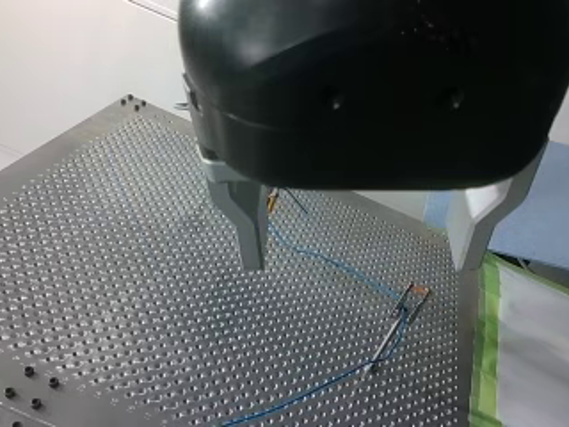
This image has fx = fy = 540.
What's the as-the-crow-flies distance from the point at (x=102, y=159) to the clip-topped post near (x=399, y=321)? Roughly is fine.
approx 58 centimetres
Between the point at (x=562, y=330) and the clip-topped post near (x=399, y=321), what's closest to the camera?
the clip-topped post near (x=399, y=321)
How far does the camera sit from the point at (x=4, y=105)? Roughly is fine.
It's 186 centimetres away.
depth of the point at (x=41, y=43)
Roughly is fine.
Around 169 centimetres.
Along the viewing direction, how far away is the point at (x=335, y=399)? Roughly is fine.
70 centimetres.
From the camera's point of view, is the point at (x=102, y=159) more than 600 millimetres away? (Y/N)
Y.
